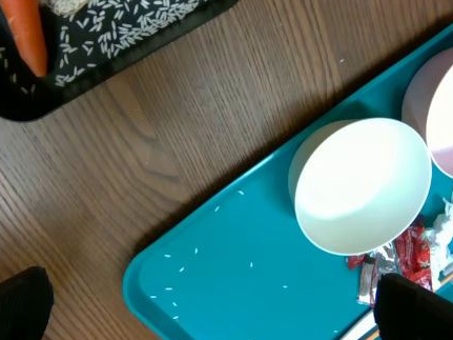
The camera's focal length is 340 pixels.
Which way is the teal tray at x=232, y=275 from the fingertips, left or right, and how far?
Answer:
18 mm right
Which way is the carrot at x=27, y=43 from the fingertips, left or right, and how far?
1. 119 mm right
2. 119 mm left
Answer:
2.
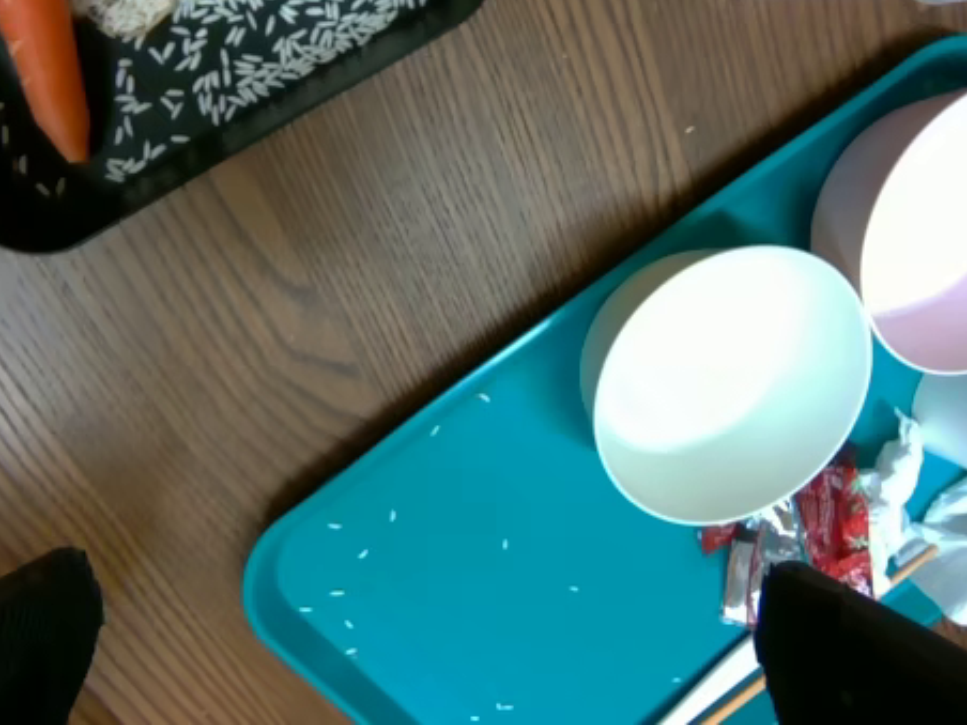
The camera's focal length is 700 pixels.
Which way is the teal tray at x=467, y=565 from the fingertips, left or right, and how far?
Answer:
18 mm right
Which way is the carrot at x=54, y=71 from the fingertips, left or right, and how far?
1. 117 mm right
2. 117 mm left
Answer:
2.
